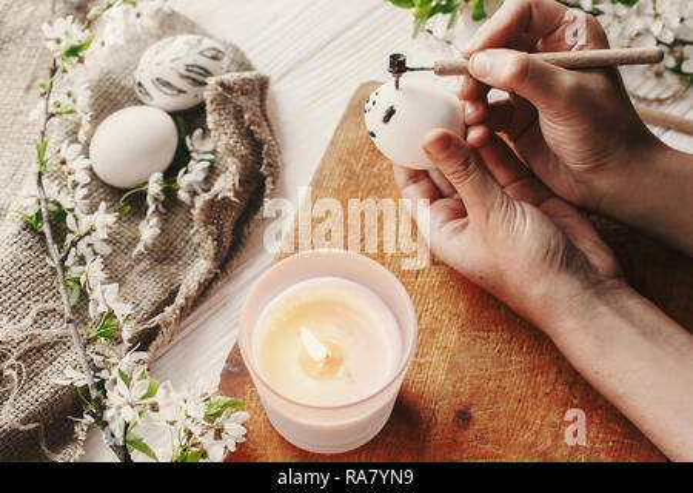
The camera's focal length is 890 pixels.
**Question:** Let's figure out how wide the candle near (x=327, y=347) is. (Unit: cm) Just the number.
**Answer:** 9.0

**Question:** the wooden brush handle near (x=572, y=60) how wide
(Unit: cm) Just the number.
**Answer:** 0.9

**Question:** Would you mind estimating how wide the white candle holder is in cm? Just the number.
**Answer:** 9.0

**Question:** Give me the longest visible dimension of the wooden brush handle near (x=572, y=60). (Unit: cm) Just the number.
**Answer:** 12.7

